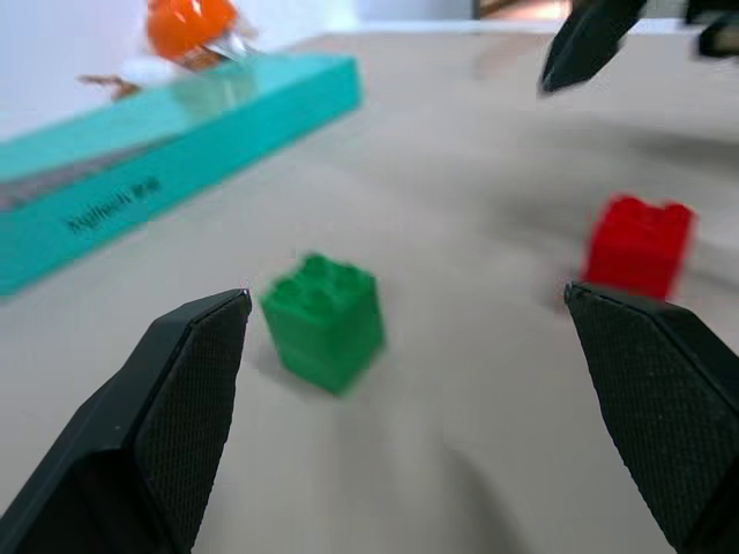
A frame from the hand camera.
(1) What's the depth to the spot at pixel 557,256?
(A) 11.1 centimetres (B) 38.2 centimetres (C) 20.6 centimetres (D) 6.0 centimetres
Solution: C
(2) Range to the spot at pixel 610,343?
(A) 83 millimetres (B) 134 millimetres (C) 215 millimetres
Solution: A
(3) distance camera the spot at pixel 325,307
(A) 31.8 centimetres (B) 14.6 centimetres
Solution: B
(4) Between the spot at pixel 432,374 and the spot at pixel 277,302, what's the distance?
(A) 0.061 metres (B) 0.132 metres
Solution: A
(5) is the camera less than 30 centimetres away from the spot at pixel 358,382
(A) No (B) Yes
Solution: B
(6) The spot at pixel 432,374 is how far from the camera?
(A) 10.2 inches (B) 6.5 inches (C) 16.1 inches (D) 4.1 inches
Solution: B
